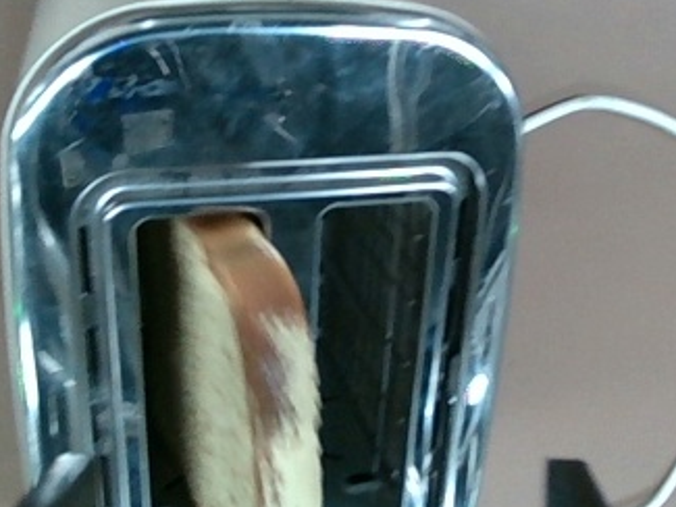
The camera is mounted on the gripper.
is the point at column 521, row 483 closer than 43 centimetres to the camera
Format: JSON
Answer: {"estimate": false}
Say which is more distant from the camera: the point at column 206, row 88 or the point at column 575, row 121. Format: JSON
Answer: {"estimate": "point at column 575, row 121"}
How far is the point at column 477, row 325 from where the picture was taken (cm)? Format: JSON
Answer: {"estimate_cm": 27.0}
